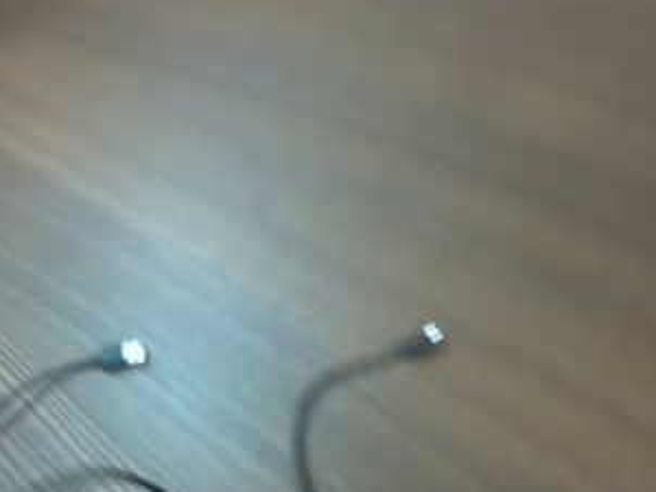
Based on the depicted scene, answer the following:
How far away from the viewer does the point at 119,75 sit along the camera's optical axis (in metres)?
0.616

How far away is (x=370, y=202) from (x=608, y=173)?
14.9cm

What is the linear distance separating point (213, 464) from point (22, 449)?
0.429 feet

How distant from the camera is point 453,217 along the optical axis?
474 millimetres

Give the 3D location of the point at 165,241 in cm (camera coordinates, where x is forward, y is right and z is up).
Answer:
(50.4, -11.9, 0.3)

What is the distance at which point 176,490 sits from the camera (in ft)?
1.309

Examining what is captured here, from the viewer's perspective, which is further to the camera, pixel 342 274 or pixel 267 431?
pixel 342 274

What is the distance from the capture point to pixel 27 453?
1.401ft

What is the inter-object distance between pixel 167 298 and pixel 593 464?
27.5 centimetres

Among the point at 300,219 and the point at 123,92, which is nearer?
the point at 300,219

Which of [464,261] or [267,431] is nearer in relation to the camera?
[267,431]

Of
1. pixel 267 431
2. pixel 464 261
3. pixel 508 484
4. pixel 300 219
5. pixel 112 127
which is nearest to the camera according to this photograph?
pixel 508 484

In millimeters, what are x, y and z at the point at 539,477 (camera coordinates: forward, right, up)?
(375, 107, -120)

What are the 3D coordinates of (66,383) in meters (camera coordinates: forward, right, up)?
(0.451, -0.174, -0.092)

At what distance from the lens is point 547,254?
0.448m

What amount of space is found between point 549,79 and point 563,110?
0.099ft

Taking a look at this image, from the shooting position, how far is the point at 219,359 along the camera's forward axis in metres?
0.443

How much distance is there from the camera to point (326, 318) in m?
0.448

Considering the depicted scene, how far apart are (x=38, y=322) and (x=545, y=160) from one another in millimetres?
363

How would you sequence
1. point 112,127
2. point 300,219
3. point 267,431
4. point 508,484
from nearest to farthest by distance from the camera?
point 508,484, point 267,431, point 300,219, point 112,127

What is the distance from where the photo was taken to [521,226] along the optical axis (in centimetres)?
46.2

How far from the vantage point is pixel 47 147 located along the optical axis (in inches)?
22.95

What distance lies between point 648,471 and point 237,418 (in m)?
0.219
